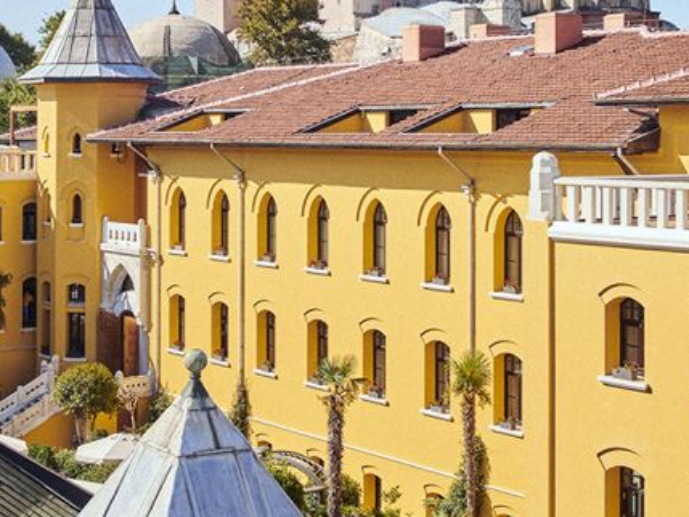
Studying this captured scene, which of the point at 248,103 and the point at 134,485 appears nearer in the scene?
the point at 134,485

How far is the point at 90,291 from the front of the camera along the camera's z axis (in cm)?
3698

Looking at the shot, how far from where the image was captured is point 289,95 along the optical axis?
34.0 m

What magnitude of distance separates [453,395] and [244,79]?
1600 centimetres

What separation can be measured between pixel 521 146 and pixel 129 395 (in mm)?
13934

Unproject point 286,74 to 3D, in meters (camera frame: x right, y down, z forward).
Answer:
(-1.51, -4.76, 38.64)

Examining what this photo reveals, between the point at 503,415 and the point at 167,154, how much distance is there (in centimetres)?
1234

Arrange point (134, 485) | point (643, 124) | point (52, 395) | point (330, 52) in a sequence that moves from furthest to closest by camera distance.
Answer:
point (330, 52)
point (52, 395)
point (643, 124)
point (134, 485)

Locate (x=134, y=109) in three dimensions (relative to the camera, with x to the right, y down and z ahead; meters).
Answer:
(-5.32, -3.76, 37.57)

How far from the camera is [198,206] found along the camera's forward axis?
33230mm

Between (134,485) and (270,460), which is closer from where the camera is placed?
(134,485)

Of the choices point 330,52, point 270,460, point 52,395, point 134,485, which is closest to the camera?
point 134,485

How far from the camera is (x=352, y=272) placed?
2870cm

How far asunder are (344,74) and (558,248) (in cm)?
1734

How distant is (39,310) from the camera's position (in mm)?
38349

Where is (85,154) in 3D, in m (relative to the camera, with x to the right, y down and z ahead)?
(-6.45, -2.58, 37.00)

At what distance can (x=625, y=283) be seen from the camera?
56.2 feet

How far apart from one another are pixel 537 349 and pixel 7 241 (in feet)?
75.1

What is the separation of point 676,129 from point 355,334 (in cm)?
850

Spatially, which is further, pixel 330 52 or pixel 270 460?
pixel 330 52

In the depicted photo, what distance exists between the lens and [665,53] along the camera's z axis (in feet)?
89.4

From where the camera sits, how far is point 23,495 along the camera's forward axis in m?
19.2

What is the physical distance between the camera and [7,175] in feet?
125
